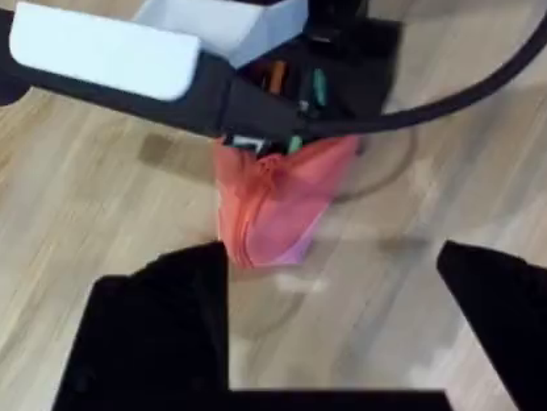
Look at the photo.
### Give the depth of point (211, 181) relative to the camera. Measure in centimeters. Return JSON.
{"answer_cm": 44.7}

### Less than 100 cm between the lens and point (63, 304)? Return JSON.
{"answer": true}

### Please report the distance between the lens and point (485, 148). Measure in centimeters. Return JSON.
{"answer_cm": 43.5}

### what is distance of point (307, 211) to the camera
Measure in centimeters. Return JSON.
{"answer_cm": 40.0}

